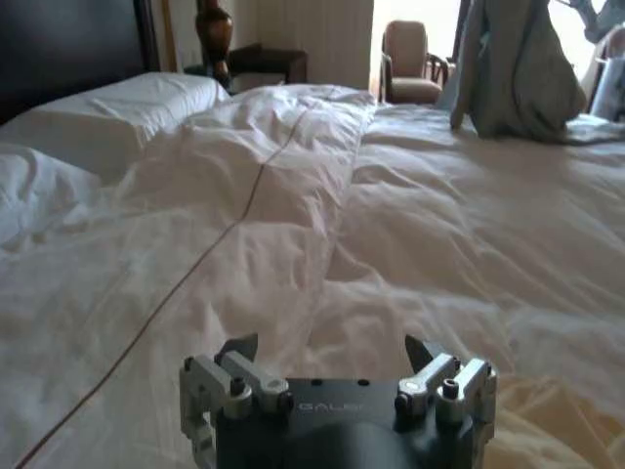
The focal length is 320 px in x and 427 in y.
Who's farther from the camera here, point (45, 433) or the clothes near (547, 424)? Use a full sentence. Answer: Of point (45, 433) and the clothes near (547, 424), the one with the larger depth is the clothes near (547, 424).
What is the distance between the camera and point (237, 35) (centimeters)? Use a full sentence. Answer: From the lens, point (237, 35) is about 268.6 cm away.
Compute the depth of point (243, 114) in camera coordinates. Use centimeters. Use a full sentence. Answer: Point (243, 114) lies at roughly 93.1 cm from the camera.
Is the camera more than 30 cm away from point (601, 204)? Answer: yes
What's the length of the vector from point (229, 136) to the clothes near (547, 424) (centimeters)? Use a full sentence. Answer: The estimated distance from the clothes near (547, 424) to point (229, 136) is 69.3 cm.
Find the depth of point (360, 71). Use centimeters. Use a full sentence. Answer: The picture puts point (360, 71) at a depth of 308.3 cm.
What distance separates point (473, 220) from the camera (centimeters)? Use a full sentence. Answer: The depth of point (473, 220) is 65.5 cm.
